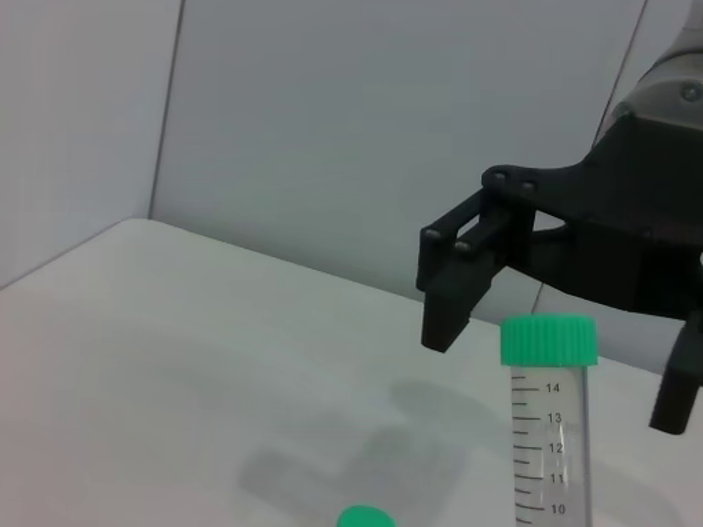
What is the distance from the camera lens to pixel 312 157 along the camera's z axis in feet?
2.502

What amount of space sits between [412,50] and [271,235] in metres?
0.214

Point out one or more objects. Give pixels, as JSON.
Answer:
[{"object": "tube", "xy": [549, 496]}]

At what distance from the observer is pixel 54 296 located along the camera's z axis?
602 millimetres

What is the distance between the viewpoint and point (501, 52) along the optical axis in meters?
0.705

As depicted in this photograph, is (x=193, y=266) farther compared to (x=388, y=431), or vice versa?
(x=193, y=266)

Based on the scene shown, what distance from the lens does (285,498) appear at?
461 millimetres

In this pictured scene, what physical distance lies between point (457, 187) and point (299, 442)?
0.319 m

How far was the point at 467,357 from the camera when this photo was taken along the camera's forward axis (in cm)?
69.0

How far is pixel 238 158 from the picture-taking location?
77.6 centimetres

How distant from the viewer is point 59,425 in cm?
46.8

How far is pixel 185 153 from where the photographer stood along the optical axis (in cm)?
78.3

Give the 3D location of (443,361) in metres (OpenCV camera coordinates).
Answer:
(0.074, 0.079, 0.671)

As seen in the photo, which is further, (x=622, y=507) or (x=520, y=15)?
(x=520, y=15)

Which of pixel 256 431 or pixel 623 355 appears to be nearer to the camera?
pixel 256 431

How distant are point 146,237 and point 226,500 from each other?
0.357 m

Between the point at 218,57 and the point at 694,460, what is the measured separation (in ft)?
1.682

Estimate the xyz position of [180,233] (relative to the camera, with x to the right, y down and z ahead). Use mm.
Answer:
(-158, -28, 777)
